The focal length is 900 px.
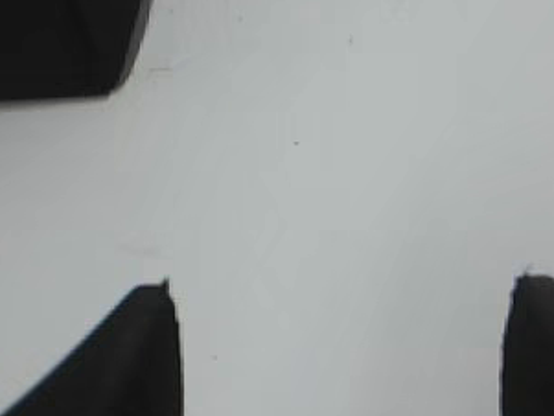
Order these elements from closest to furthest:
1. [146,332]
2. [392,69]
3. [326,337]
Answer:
[146,332], [326,337], [392,69]

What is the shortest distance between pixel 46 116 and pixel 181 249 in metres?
0.098

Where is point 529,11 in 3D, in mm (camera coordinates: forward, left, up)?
(407, -117, 91)

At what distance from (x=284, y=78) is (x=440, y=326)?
0.455 ft

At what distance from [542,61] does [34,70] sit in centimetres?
22.5

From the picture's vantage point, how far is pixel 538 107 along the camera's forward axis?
380 millimetres

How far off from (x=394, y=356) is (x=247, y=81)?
0.482 ft

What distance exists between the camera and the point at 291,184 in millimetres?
378

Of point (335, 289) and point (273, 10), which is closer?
point (335, 289)

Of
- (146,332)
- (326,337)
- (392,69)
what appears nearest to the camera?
(146,332)

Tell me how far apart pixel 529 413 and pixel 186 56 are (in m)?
0.337

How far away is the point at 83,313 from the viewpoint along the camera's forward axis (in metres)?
0.362

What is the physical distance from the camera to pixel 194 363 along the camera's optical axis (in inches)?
13.56

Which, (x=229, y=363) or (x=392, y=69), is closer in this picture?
(x=229, y=363)

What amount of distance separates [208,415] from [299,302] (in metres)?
0.053

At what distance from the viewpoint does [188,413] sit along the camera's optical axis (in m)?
0.335

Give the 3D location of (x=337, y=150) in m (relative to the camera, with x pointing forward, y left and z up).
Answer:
(0.384, -0.026, 0.025)

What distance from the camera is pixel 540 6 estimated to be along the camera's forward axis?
16.08 inches

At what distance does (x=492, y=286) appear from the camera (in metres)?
0.342

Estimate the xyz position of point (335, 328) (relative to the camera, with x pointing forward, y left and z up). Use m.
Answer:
(0.342, -0.022, -0.045)

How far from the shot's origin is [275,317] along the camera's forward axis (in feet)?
1.145

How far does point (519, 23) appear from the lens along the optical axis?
0.405 meters
